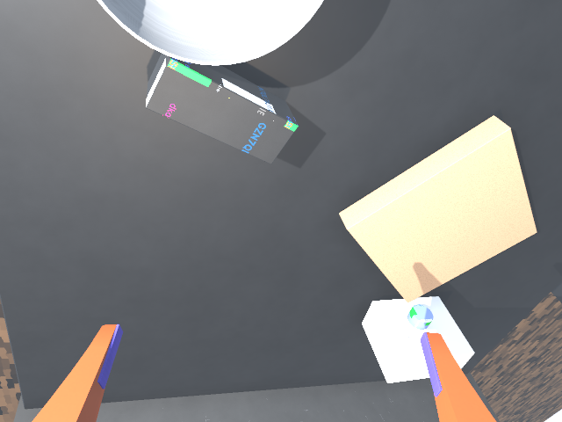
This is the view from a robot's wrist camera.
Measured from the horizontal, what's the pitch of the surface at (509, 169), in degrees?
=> 0 degrees
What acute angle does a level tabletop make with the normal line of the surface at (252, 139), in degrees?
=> 90 degrees
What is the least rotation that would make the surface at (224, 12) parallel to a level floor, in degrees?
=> 50 degrees
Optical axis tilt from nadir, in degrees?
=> 42 degrees
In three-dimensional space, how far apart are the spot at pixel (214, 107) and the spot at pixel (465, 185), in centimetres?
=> 33.4 centimetres
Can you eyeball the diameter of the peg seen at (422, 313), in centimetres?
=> 3.6 centimetres
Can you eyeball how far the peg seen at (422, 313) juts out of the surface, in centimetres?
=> 1.9 centimetres
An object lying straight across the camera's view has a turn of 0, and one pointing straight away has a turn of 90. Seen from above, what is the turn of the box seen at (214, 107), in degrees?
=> 34 degrees
